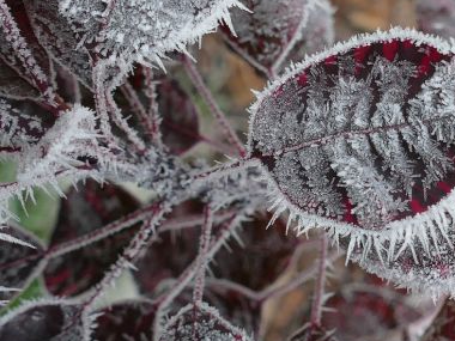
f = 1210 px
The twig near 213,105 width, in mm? 2
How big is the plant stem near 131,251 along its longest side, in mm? 26
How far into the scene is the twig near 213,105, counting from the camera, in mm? 256
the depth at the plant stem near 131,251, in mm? 230
